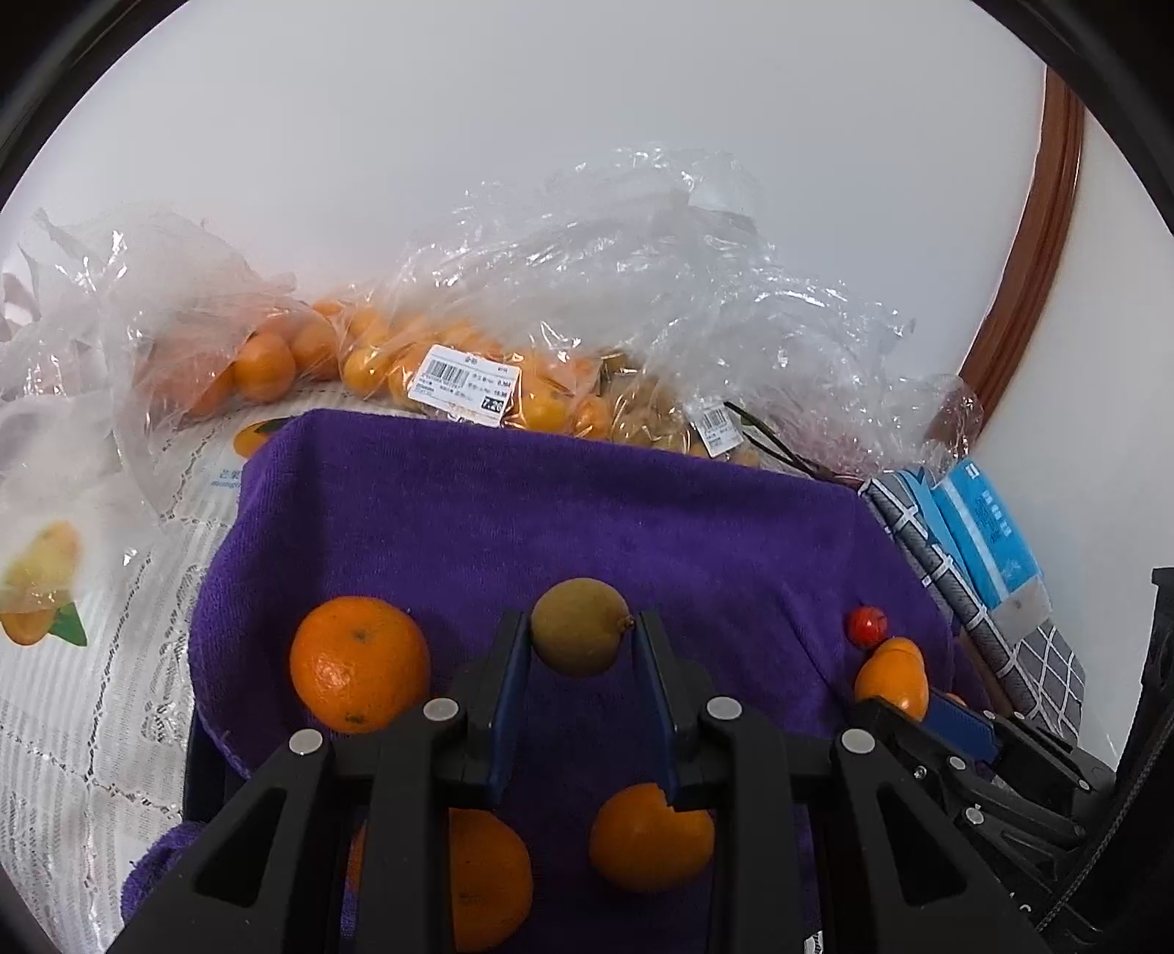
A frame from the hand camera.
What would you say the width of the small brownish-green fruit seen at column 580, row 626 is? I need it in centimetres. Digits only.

2.4

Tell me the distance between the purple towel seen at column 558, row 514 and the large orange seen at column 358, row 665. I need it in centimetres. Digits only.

12.1

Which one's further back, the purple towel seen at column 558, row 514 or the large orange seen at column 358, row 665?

purple towel

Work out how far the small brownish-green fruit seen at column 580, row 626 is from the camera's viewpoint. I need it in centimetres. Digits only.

11.1

